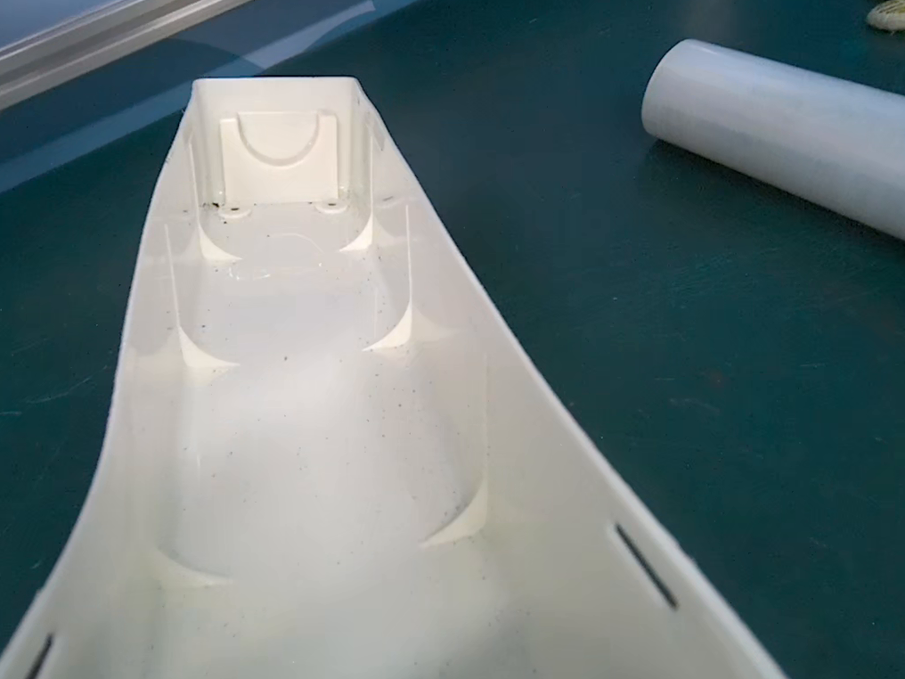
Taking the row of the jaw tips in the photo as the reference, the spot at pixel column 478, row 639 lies below it.
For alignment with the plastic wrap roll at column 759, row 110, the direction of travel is right.
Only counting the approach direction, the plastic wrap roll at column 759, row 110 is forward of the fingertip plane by 20.1 centimetres.
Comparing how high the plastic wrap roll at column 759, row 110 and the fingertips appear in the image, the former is higher.
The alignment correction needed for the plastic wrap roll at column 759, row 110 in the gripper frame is 17.1 centimetres right and 2.4 centimetres up.
